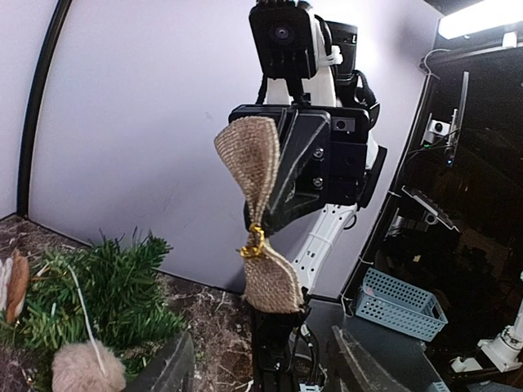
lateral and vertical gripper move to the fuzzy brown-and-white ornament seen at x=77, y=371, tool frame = Left by 4.4 in, down by 2.5 in
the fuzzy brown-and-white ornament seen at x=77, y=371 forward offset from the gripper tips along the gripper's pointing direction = 0.3 in
